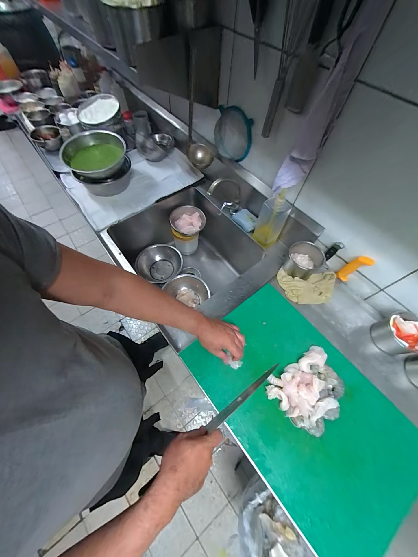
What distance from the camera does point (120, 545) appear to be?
30.8cm

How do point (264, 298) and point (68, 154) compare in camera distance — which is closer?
point (264, 298)

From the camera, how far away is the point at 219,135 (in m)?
0.881

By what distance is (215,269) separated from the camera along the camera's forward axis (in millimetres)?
1255

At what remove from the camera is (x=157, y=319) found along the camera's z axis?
504 mm

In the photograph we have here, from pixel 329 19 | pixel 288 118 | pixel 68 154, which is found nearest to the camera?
pixel 329 19

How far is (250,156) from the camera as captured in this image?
34.10 inches

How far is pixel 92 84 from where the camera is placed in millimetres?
1362

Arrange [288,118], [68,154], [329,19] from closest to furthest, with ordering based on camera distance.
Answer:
[329,19], [288,118], [68,154]

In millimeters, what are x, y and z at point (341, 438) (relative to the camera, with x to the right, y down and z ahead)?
(360, 435, 560)

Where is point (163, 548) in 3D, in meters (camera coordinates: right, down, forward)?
(-0.248, 1.480, 1.129)

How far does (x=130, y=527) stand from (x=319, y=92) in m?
0.981

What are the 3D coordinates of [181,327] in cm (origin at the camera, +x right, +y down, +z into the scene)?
(-7.1, 12.8, 53.4)

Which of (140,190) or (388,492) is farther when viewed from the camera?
(140,190)

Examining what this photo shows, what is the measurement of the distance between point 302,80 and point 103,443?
37.49 inches

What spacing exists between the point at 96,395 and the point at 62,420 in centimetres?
5.8

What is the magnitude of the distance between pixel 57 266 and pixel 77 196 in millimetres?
913

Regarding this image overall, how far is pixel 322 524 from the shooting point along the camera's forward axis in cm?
46.8

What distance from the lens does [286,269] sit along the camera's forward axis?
0.790 metres

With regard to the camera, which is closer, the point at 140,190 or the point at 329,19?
the point at 329,19

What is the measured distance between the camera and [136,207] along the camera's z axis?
100.8cm

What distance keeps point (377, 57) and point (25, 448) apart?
3.003 ft

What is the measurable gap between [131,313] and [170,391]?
1.216m
